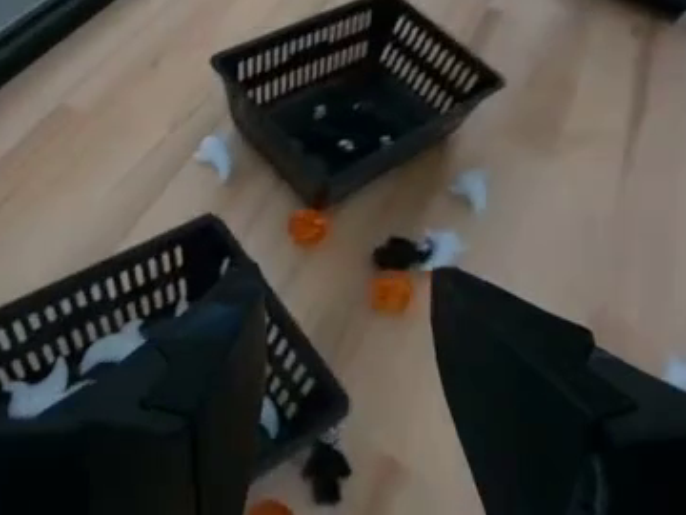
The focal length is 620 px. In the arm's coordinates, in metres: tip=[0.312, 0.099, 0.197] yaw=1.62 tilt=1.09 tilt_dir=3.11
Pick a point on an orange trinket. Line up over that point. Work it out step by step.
Orange trinket: at (307, 226)
Where the gripper would land: below the image
Gap right in the image: about 0.018 m
Gap up in the image: about 0.165 m
Image right, in the arm's axes = (cos(yaw), sin(yaw)) = (cos(1.62), sin(1.62)) = (-0.049, 0.999)
Image up, in the arm's axes = (-sin(yaw), cos(yaw)) = (-0.999, -0.049)
Move = gap right * image right + gap up * image up = 0.018 * (-0.049, 0.999) + 0.165 * (-0.999, -0.049) = (-0.166, 0.010) m
Goal = tip + move = (0.312, 0.099) + (-0.166, 0.010) = (0.146, 0.109) m
Length of the move = sqrt((-0.166)^2 + 0.010^2) = 0.166 m
Lined up before the move (within 0.02 m)? 0.166 >= 0.02, so no
